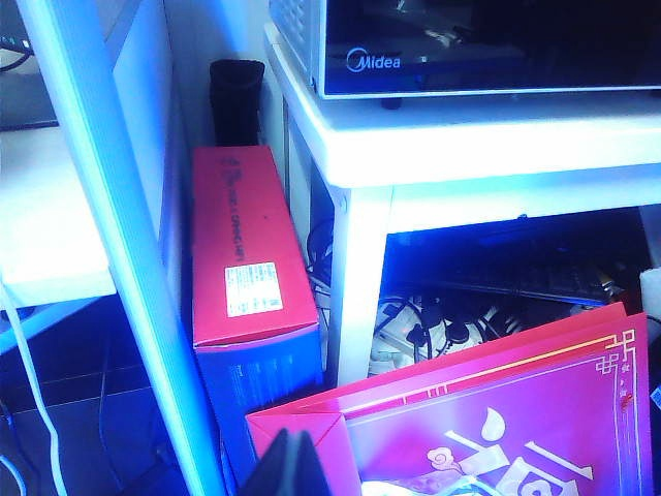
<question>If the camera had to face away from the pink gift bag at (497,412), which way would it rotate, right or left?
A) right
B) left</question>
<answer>B) left</answer>
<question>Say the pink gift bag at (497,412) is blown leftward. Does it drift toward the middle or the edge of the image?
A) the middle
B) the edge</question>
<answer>A) the middle</answer>
